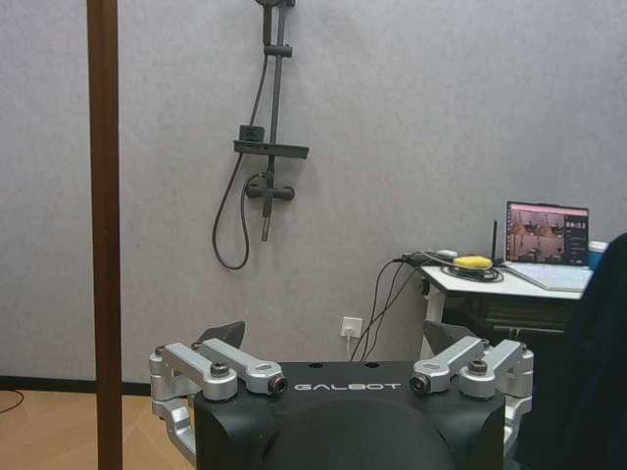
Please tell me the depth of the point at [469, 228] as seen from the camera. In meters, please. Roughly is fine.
1.4 metres

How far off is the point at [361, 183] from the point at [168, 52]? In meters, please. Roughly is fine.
0.8 metres

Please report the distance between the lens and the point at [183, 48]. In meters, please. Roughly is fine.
1.2 metres

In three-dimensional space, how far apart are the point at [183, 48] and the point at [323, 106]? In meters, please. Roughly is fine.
0.5 metres

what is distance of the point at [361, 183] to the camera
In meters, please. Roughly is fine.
1.3 metres

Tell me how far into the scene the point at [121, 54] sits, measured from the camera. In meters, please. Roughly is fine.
1.2 metres

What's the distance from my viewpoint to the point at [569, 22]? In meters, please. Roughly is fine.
1.3 metres

